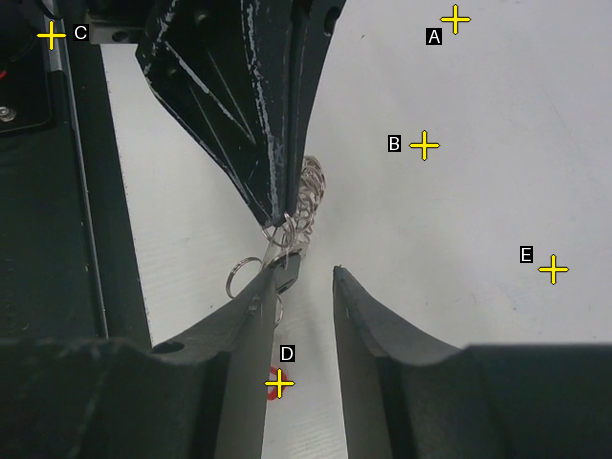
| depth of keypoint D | 285 millimetres. |
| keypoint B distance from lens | 366 millimetres. |
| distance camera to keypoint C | 366 millimetres. |
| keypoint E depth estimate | 336 millimetres. |
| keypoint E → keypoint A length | 297 millimetres. |
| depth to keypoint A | 424 millimetres. |
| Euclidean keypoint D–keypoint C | 397 millimetres. |
